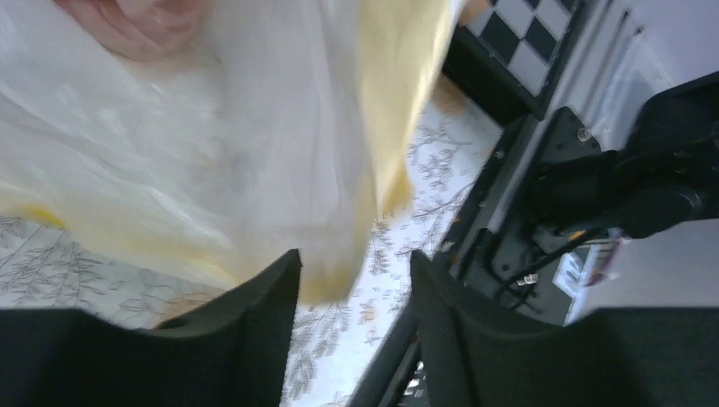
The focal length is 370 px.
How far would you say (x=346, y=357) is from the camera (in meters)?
0.24

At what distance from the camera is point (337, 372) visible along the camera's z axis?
0.24m

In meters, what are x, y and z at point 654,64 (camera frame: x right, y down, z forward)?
(0.379, -0.184, 0.465)

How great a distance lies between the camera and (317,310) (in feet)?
0.78

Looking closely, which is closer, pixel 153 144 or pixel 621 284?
pixel 153 144

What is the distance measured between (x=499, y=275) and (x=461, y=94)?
0.519 ft

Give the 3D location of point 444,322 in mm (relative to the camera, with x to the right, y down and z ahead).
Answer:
(19, 27, 85)

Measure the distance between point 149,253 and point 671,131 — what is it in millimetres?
320

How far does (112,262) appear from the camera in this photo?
19.5 centimetres

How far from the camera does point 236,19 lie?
0.798ft

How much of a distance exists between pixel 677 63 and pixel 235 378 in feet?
2.14

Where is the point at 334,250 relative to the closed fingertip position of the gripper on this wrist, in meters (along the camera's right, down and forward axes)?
(-0.015, 0.009, 0.083)

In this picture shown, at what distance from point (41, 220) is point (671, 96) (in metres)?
0.38

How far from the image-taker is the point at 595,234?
297mm

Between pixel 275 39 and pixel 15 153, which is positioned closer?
pixel 15 153

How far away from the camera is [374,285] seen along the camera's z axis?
0.26 meters

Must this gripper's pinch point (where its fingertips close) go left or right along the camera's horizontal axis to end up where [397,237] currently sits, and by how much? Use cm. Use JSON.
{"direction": "right", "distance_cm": 2.9}

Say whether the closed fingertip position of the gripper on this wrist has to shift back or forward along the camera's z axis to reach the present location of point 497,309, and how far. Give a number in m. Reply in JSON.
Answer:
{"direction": "back", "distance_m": 0.064}

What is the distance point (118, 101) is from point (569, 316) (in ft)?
1.28

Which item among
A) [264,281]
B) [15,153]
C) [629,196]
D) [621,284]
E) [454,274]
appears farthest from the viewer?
[621,284]

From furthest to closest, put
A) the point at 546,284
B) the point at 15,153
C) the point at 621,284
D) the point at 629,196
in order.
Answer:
the point at 621,284 → the point at 546,284 → the point at 629,196 → the point at 15,153

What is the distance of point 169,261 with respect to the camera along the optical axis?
0.678ft

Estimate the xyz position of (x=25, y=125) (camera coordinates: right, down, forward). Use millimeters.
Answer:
(-174, -43, 187)

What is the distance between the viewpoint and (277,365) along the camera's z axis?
0.10 meters

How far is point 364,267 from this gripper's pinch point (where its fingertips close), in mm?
111

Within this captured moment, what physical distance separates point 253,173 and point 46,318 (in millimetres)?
205

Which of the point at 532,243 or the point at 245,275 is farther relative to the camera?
the point at 532,243
